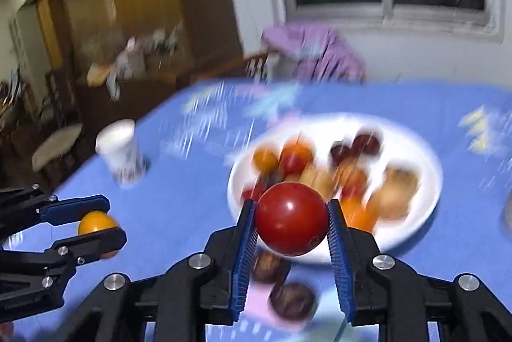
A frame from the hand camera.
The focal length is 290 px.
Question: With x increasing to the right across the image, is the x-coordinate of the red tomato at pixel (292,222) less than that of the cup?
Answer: No

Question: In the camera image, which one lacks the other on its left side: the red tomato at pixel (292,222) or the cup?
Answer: The cup

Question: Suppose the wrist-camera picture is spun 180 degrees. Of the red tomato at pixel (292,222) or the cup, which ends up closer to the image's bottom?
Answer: The cup

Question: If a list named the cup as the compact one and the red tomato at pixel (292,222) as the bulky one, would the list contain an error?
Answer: Yes

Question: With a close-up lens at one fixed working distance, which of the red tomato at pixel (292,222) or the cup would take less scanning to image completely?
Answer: The red tomato

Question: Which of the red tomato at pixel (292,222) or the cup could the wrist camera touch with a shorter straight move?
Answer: The red tomato

